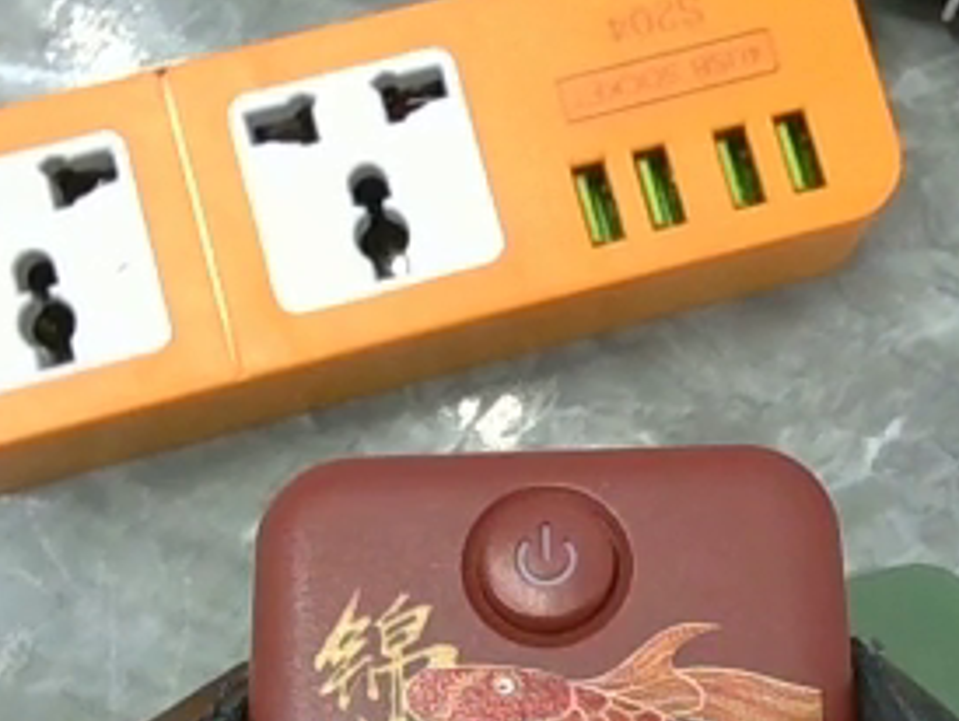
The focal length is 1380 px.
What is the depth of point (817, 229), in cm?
20.8
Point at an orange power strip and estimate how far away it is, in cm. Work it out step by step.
Pixel: (99, 274)
Edges: (310, 34), (397, 383)
Size in the image = √((397 − 310)² + (383 − 34)²) = 360 px
Real size ≈ 5.4 cm
Distance from the camera = focal length × real size / size in the image = 1380 × 5.4 / 360 = 20.7 cm
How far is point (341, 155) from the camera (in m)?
0.203
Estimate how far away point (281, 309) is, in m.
0.201
